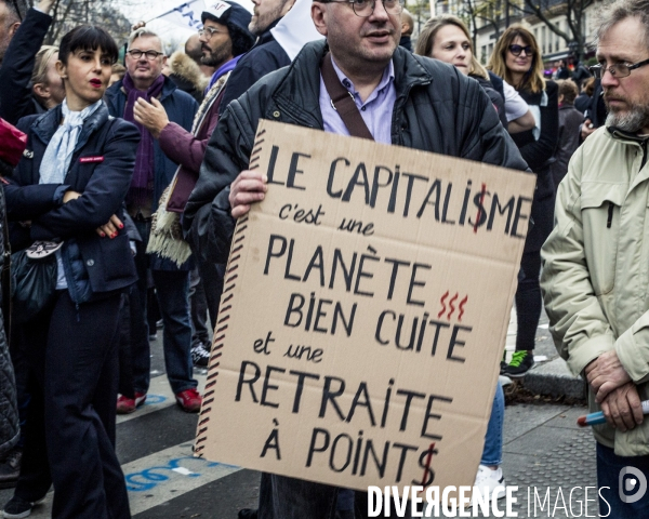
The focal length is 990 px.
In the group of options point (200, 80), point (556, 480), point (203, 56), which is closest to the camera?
point (556, 480)

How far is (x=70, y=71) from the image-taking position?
4.21m

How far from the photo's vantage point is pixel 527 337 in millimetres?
6328

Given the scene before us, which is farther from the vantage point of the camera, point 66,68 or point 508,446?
point 508,446

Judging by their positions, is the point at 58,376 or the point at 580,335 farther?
the point at 58,376

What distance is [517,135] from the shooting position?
5.93 metres

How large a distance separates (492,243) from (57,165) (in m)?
2.24

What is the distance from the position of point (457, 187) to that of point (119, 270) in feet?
6.16

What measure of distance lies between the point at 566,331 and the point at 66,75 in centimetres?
247

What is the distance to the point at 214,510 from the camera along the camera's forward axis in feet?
14.5

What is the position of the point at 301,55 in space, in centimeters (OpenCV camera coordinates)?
(-7, -64, 311)

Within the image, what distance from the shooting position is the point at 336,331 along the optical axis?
2572mm

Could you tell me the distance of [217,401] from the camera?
102 inches

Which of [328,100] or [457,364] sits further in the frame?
[328,100]

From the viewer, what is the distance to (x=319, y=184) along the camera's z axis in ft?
8.57

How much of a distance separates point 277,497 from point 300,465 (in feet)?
1.43

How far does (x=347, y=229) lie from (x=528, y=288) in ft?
12.8

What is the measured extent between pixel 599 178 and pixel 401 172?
684 millimetres

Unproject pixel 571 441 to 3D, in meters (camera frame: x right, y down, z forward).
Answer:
(1.28, 0.94, 5.10)

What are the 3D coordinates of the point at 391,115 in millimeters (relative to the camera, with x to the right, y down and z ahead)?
(203, -440, 3004)

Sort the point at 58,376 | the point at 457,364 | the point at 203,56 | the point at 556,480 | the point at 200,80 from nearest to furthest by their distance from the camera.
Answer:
the point at 457,364
the point at 58,376
the point at 556,480
the point at 203,56
the point at 200,80

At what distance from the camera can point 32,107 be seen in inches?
199

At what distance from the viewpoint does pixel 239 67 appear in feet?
14.3
